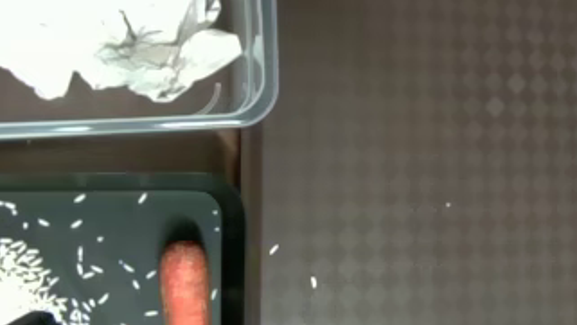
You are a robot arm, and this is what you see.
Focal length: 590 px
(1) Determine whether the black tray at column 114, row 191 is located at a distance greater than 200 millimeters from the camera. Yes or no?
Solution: yes
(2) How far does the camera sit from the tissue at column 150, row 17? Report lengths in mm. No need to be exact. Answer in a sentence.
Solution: The depth is 323 millimeters.
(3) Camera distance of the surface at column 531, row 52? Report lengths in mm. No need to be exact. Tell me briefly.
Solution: Roughly 412 millimeters.
